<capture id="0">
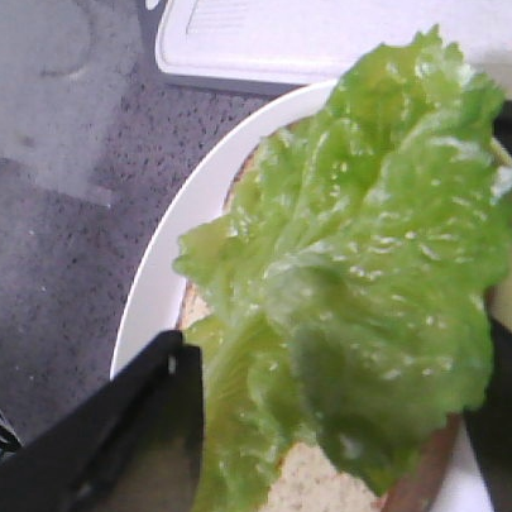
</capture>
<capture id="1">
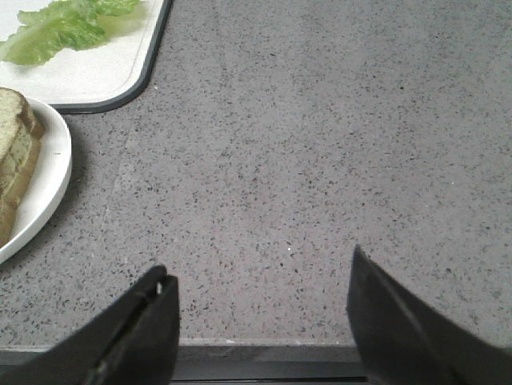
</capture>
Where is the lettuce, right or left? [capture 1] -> left
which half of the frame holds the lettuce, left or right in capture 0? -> right
